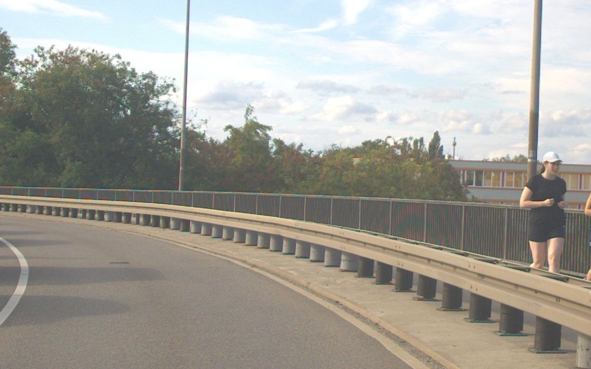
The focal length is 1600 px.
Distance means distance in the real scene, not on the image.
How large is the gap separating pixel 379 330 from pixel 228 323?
164 cm

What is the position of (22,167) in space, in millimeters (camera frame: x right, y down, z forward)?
(-13584, -834, 79799)

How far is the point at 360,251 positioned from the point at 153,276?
362cm

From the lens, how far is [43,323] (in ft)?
54.0

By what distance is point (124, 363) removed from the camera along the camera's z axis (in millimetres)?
13062

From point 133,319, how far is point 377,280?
529cm

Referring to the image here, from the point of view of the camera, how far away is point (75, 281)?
74.4 feet

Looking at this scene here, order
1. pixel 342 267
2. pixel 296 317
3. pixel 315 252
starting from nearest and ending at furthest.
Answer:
1. pixel 296 317
2. pixel 342 267
3. pixel 315 252

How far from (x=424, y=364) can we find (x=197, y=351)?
209 cm

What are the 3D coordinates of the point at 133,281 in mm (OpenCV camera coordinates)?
(-2282, 1358, 22501)

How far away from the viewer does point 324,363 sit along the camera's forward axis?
13008mm

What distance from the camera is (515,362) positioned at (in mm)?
12518

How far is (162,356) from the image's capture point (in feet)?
43.7

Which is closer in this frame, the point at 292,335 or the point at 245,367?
the point at 245,367

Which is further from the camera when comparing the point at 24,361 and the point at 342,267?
the point at 342,267

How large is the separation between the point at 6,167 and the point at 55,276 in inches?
2237

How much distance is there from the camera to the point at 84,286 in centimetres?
2175

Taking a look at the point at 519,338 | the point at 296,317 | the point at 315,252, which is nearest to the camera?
the point at 519,338

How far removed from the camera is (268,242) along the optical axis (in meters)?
32.4

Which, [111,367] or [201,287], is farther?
[201,287]

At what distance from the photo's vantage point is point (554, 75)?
24530 mm

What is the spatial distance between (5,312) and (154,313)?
162cm

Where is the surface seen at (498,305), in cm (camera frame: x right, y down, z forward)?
(194, 115, 1528)
